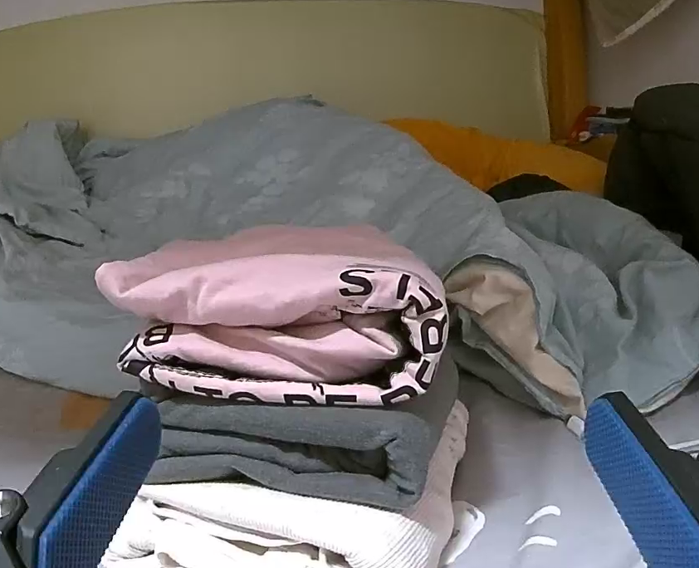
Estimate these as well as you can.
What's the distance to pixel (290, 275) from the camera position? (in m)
approx. 0.201 metres
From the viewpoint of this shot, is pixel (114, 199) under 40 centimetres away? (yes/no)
no
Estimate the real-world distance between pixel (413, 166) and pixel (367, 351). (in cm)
approx. 44.1 centimetres
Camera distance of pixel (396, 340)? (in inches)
approx. 7.7 inches
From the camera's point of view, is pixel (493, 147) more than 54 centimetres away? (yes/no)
yes
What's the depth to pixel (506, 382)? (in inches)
approx. 14.5 inches
